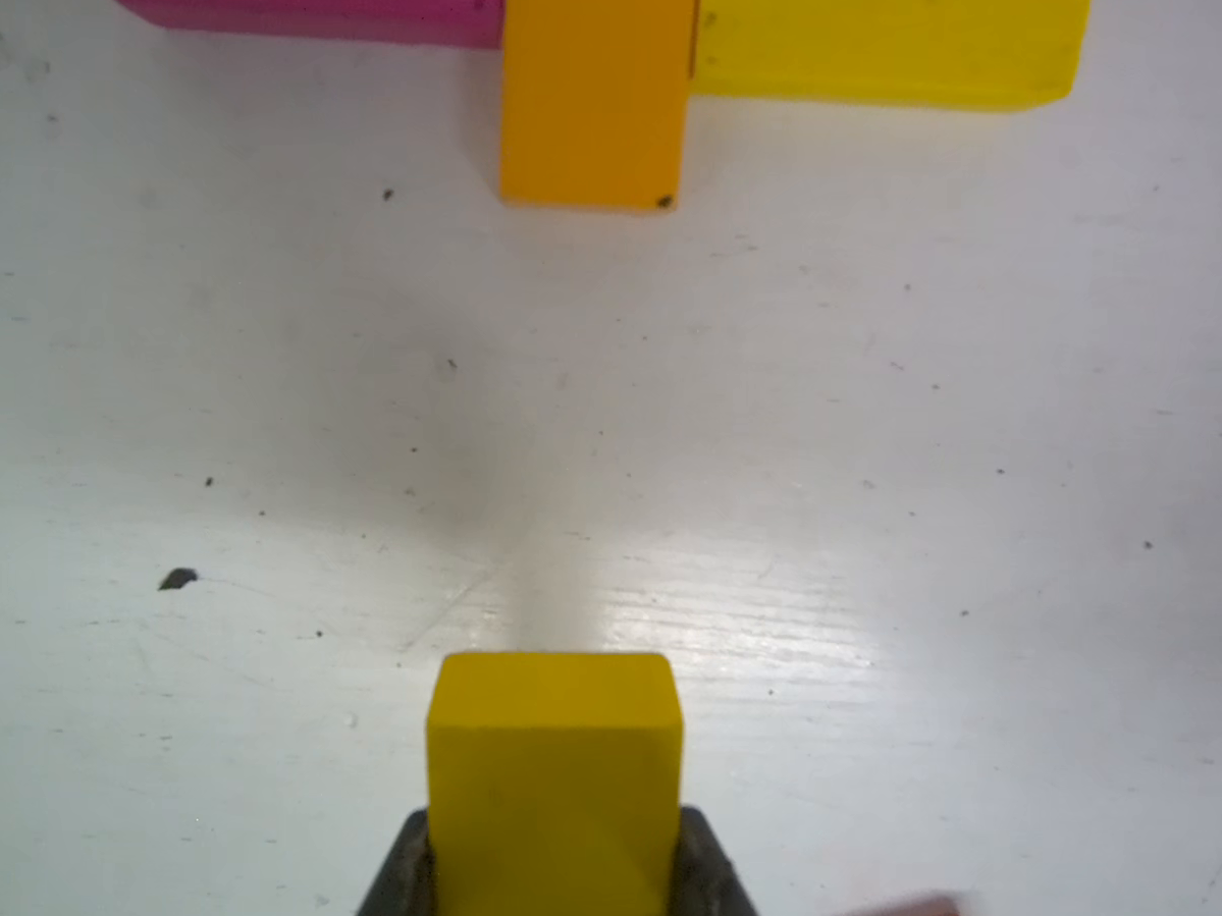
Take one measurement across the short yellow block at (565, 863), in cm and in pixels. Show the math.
Actual size: about 2.8 cm
Edge pixels: (434, 863), (672, 863)
Size in the image = 672 - 434 = 238 px
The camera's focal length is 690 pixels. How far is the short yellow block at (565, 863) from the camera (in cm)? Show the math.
Depth = focal length * actual size / size in the image = 690 * 2.8 / 238 = 8.1 cm
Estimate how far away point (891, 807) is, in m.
0.157
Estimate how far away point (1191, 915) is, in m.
0.165
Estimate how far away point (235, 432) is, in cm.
13.6
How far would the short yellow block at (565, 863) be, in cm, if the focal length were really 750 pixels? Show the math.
Depth = focal length * actual size / size in the image = 750 * 2.8 / 238 = 8.8 cm
